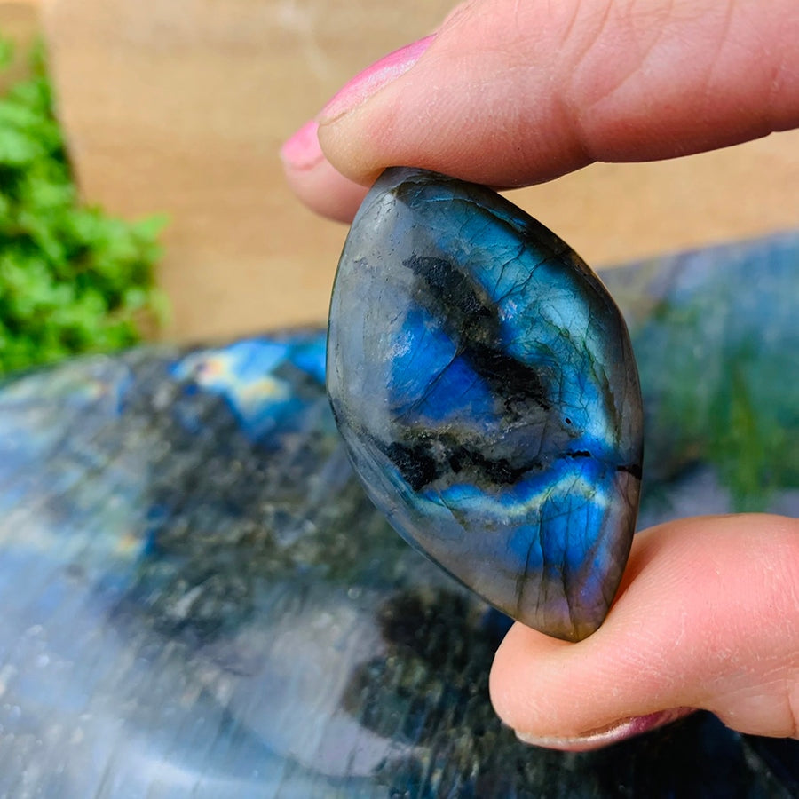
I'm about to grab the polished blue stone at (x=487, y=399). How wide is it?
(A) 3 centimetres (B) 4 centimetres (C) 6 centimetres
(A) 3 centimetres
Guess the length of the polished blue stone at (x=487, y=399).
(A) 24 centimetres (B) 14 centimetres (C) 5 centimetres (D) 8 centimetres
(C) 5 centimetres
